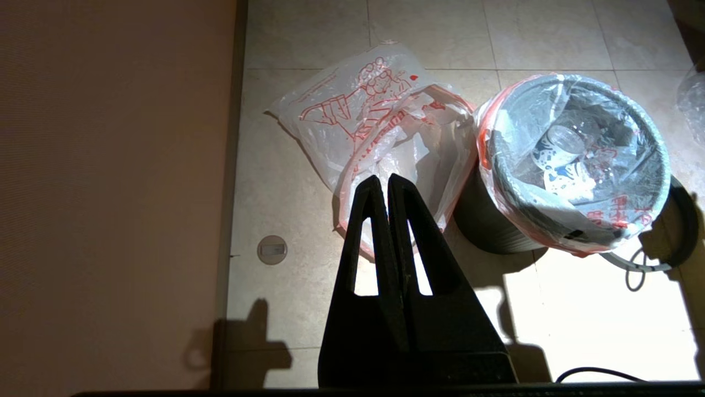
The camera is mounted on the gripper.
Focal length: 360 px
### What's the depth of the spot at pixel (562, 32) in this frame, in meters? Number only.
1.082

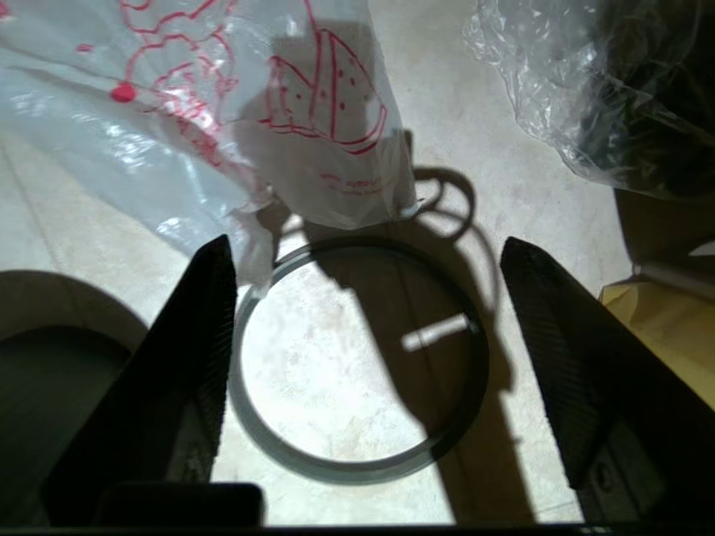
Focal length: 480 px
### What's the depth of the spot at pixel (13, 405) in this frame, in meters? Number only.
0.301

